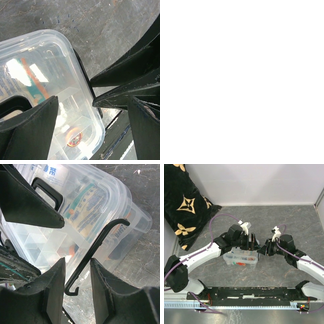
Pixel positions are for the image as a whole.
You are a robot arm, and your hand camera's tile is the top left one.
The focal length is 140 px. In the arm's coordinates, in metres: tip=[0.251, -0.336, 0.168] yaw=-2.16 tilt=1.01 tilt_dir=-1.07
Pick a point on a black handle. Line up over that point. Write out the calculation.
Black handle: pixel (0, 108)
Going straight down, the gripper lands at: (44, 88)
Error right in the image ≈ -0.078 m
Error up in the image ≈ -0.003 m
Image right, in the arm's axes = (cos(yaw), sin(yaw)) = (cos(-2.16), sin(-2.16)) = (-0.556, -0.831)
Image up, in the arm's axes = (-sin(yaw), cos(yaw)) = (0.831, -0.556)
Move = error right × image right + error up × image up = -0.078 × (-0.556, -0.831) + (-0.003) × (0.831, -0.556) = (0.041, 0.066) m
Goal = tip + move = (0.251, -0.336) + (0.041, 0.066) = (0.292, -0.270) m
Distance to move = √(0.041² + 0.066²) = 0.078 m
Lined up already (within 0.02 m)? 0.078 ≥ 0.02, so no
